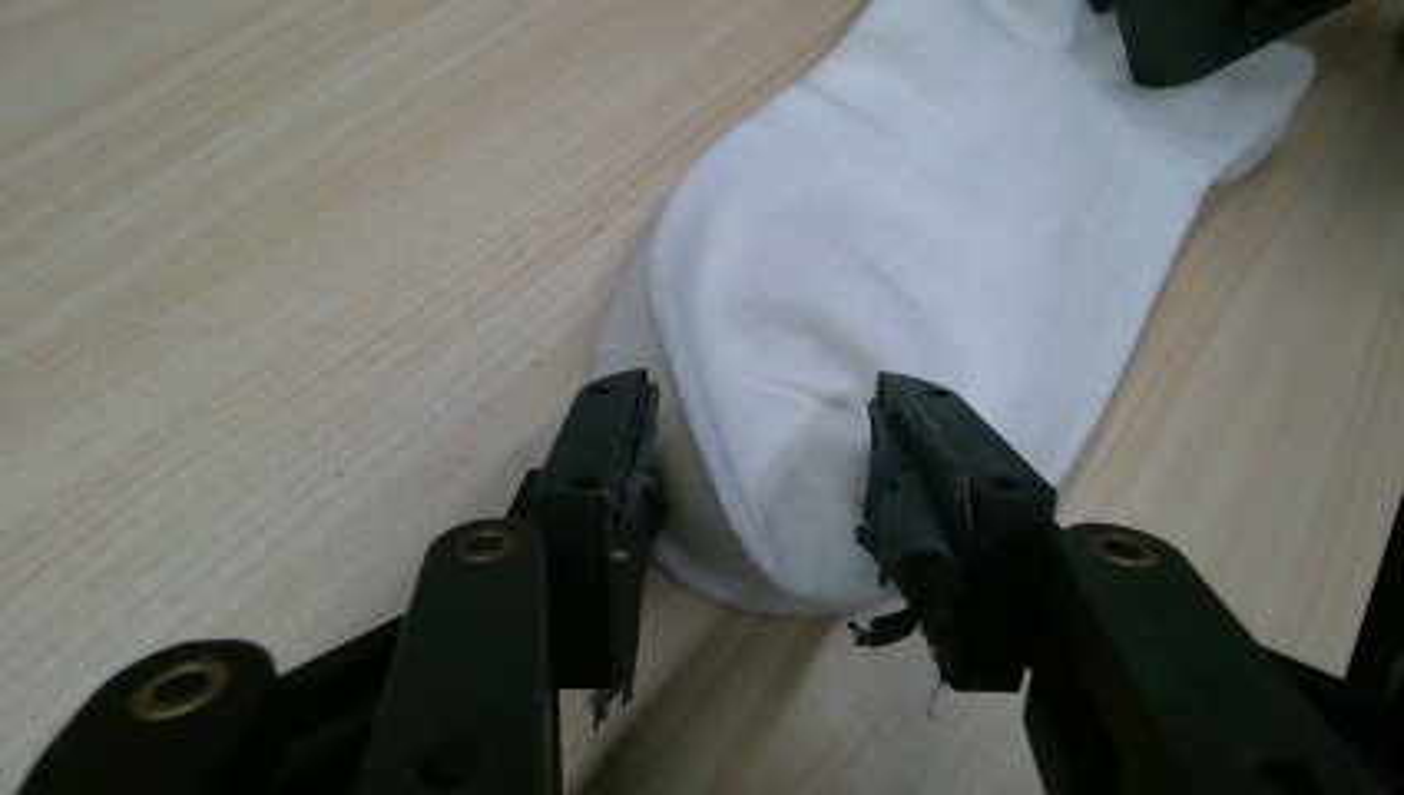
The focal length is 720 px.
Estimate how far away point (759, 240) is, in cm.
11.3
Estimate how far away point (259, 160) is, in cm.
12.8
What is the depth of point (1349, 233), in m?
0.165
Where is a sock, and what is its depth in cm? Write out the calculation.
Location: (942, 216)
Endpoints: (719, 141), (1110, 390)
Span in pixels = √((1110 − 719)² + (390 − 141)²) = 464 px
Actual span ≈ 8.2 cm
Distance from the camera = focal length × actual span / span in pixels = 720 × 8.2 / 464 = 12.7 cm
